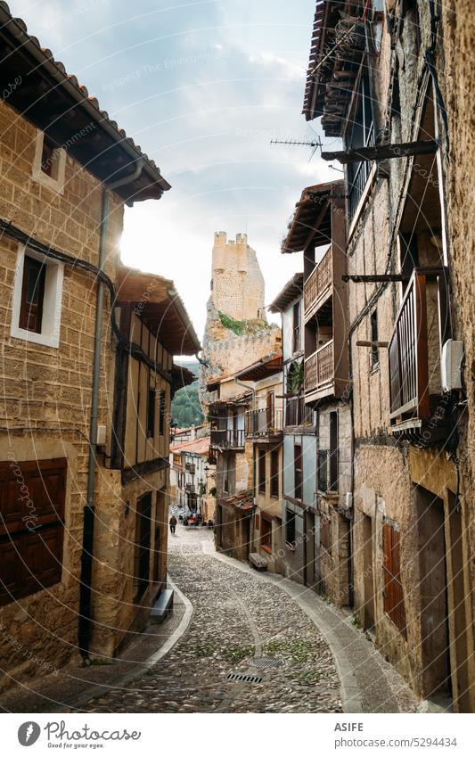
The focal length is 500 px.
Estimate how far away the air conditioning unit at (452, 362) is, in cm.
352.0
